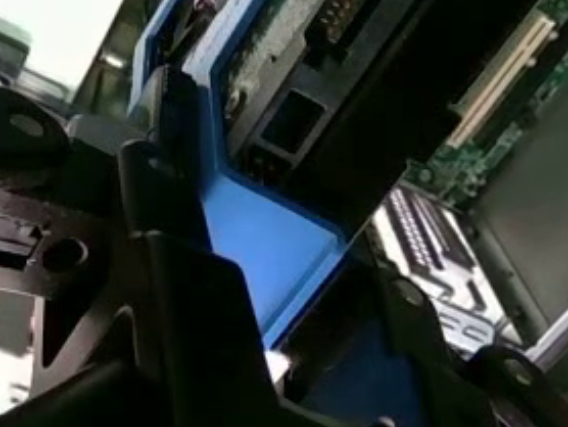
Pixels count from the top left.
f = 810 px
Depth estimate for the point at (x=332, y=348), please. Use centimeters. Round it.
Close to 13 centimeters.
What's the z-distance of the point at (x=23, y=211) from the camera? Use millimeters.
102 millimeters or so.
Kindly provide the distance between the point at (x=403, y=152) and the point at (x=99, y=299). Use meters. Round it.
Around 0.06 meters.
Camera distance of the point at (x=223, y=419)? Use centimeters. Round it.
8 centimeters or so.
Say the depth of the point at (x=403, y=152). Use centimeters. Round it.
About 13 centimeters.
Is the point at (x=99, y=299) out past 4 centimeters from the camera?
Yes
